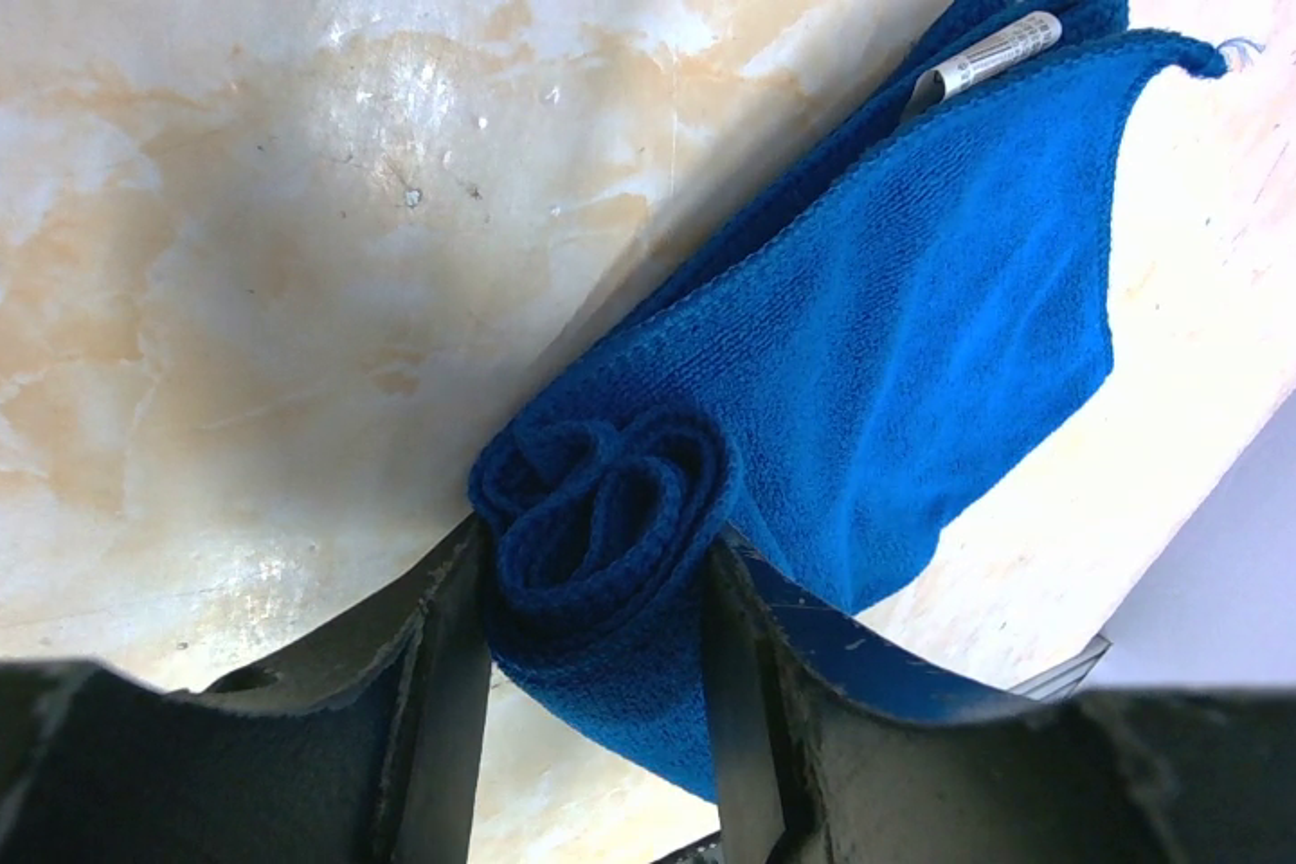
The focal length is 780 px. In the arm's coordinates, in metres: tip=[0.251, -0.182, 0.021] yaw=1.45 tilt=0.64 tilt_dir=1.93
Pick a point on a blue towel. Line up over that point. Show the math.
Blue towel: at (870, 342)
Spot straight below the gripper: (594, 532)
Error right in the image ≈ 0.067 m
Error up in the image ≈ 0.024 m
Image right, in the arm's axes = (cos(yaw), sin(yaw)) = (cos(1.45), sin(1.45)) = (0.121, 0.993)
Image up, in the arm's axes = (-sin(yaw), cos(yaw)) = (-0.993, 0.121)
Move = error right · image right + error up · image up = 0.067 · (0.121, 0.993) + 0.024 · (-0.993, 0.121) = (-0.016, 0.069) m
New position = tip + move = (0.251, -0.182) + (-0.016, 0.069) = (0.235, -0.113) m
Length of the move = √((-0.016)² + 0.069²) = 0.071 m
Lined up to begin with (within 0.02 m)? 0.071 ≥ 0.02, so no
